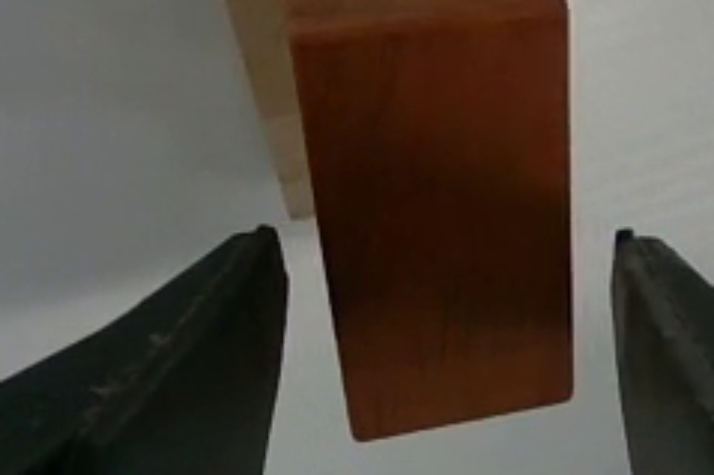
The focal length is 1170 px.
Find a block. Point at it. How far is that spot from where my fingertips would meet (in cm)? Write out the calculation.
Where the fingertips would meet: at (442, 252), depth ~ 14.9 cm
Block: at (428, 22), depth ~ 11.9 cm
Forward = object depth - fingertip depth = 11.9 - 14.9 = -3.0 cm
Right of the fingertips ~ 0.0 cm
Down from the fingertips ~ -2.7 cm
Total distance = sqrt(forward**2 + right**2 + down**2) = sqrt((-3.0)**2 + 0.0**2 + (-2.7)**2) = 4.0 cm
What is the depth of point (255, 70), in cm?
18.9
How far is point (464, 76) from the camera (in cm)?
12.1
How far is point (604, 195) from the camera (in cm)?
23.1
